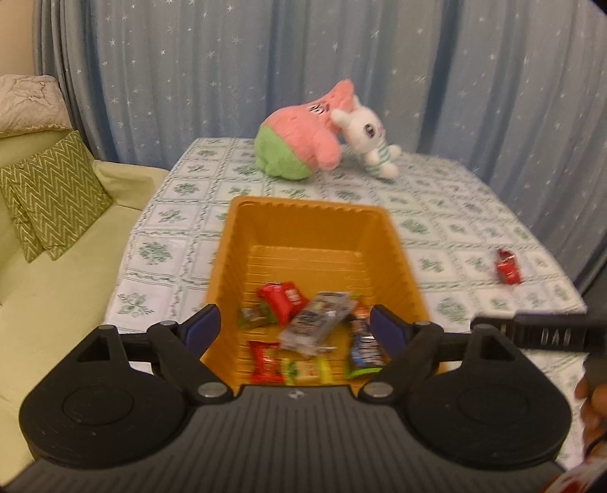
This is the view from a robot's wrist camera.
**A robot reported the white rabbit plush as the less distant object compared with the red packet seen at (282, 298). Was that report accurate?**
no

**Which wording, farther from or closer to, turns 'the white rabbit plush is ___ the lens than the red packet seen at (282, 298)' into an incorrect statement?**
closer to

